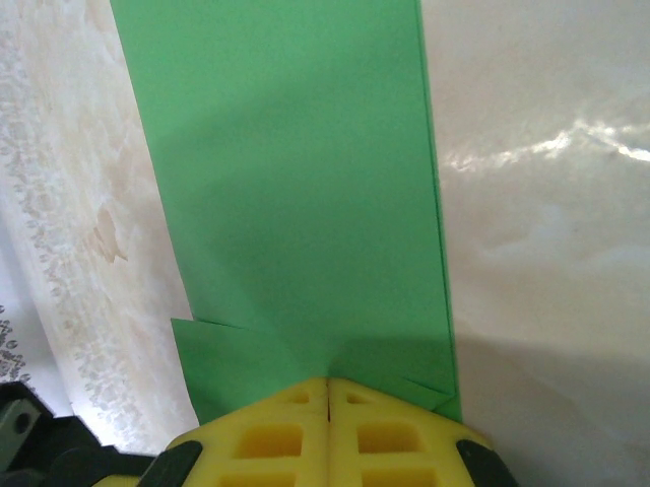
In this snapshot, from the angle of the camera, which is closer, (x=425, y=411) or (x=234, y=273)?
(x=425, y=411)

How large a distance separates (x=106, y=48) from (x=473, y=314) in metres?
0.143

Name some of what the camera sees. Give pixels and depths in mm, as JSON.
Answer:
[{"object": "strip", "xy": [295, 203], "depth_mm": 84}]

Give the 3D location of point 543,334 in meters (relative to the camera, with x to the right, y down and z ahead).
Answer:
(0.030, 0.012, 0.054)

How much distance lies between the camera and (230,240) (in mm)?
108

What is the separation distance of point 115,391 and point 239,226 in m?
0.280

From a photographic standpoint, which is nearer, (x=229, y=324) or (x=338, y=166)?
(x=338, y=166)

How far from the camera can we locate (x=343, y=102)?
0.067 m

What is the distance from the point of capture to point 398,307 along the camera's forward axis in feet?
0.234

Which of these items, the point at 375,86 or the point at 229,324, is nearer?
the point at 375,86

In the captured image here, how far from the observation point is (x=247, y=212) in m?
0.098

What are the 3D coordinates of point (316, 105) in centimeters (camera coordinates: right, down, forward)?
(-0.2, -2.6, 7.1)

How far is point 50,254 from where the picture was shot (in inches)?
13.75

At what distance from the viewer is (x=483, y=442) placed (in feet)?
0.213

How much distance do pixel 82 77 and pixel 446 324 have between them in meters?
0.170

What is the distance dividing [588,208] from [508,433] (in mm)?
38

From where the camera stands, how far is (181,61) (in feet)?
0.328

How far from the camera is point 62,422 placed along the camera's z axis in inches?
5.45
